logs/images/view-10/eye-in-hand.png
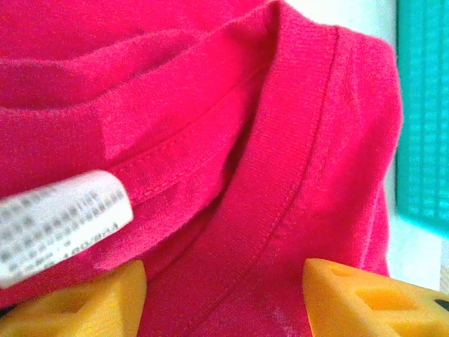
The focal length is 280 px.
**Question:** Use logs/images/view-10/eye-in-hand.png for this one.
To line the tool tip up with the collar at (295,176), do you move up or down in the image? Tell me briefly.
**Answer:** Camera frame says up.

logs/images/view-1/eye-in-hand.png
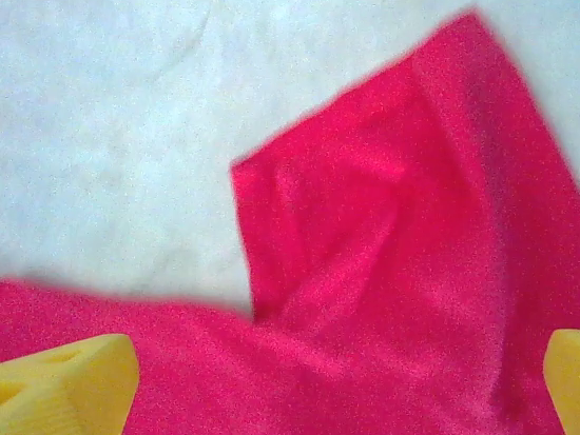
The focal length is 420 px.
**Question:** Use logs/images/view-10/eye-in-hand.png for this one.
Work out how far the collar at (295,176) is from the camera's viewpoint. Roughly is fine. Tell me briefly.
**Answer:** The camera is 9 centimeters from the collar at (295,176).

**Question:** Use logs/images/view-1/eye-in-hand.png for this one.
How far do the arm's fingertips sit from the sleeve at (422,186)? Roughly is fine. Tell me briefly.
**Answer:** The sleeve at (422,186) is 12 centimeters away.

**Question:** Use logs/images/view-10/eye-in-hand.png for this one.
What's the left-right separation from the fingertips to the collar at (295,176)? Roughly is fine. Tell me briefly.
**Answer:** 2 centimeters to the right, more or less.

